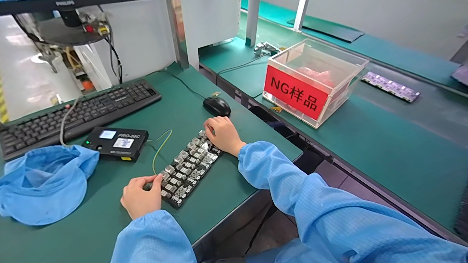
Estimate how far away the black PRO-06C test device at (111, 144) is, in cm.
56.6
